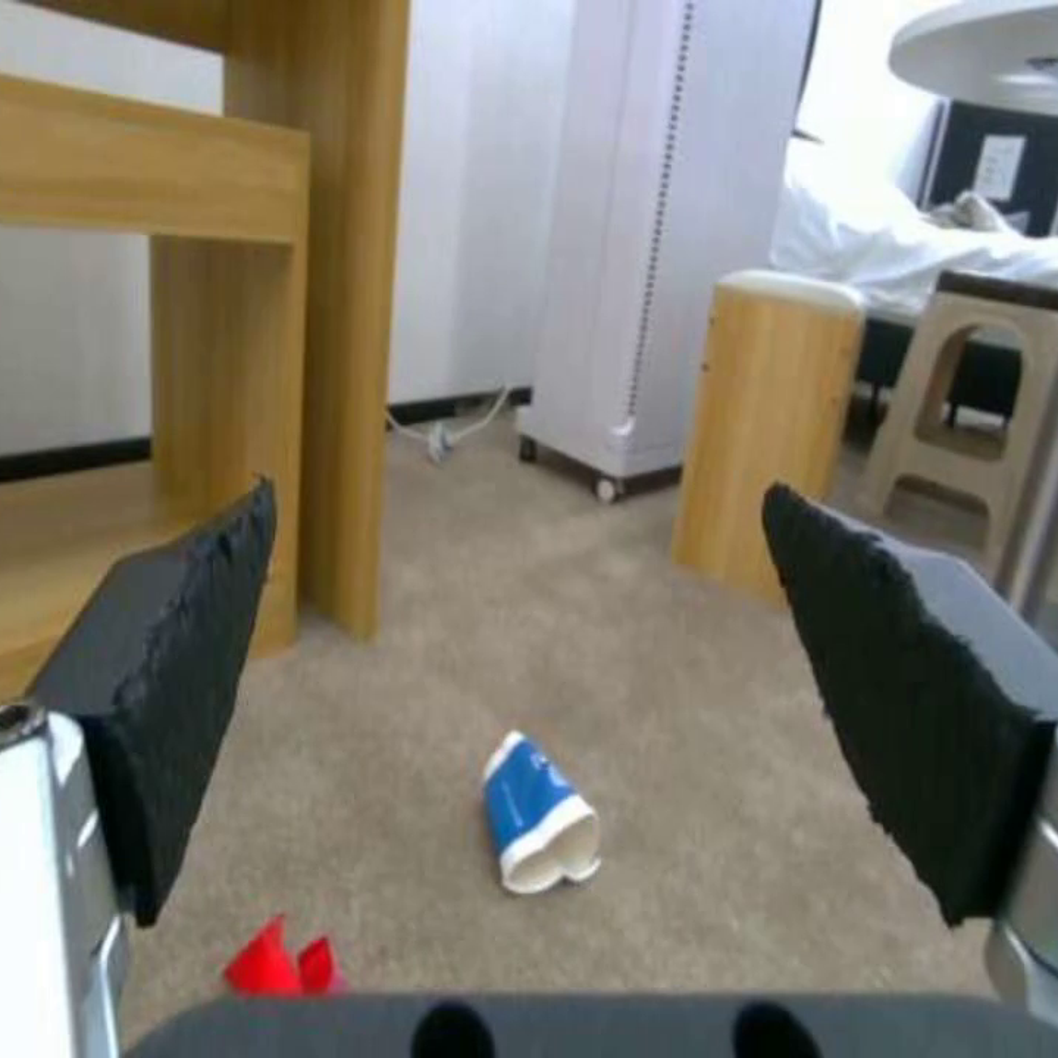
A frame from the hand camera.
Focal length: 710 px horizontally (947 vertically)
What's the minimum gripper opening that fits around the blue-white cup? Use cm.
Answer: about 9.5cm
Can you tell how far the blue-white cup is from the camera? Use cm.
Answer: about 64.0cm
